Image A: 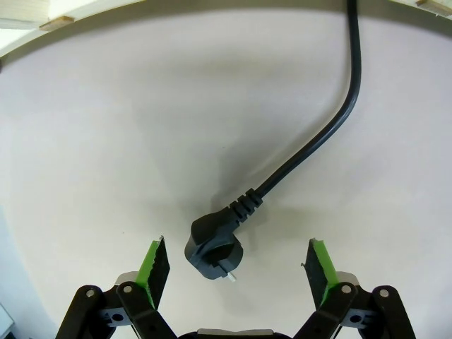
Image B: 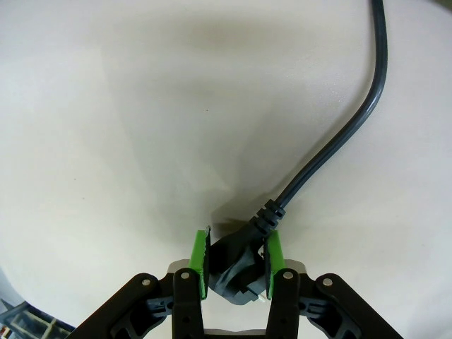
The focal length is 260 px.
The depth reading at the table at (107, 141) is 6.0 inches.
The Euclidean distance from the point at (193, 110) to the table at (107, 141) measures 2.5 inches.
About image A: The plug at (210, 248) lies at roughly 6.5 inches from the camera.
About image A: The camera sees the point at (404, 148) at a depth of 5.9 inches.
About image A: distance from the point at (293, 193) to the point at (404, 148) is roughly 3.5 inches
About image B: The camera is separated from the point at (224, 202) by 6.2 inches.
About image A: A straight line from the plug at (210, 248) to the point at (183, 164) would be 2.4 inches long.
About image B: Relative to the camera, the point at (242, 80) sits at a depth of 5.0 inches.
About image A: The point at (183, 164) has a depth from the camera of 7.1 inches.
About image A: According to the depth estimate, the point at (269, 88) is 6.1 inches from the camera.
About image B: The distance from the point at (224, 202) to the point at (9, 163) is 7.8 inches.
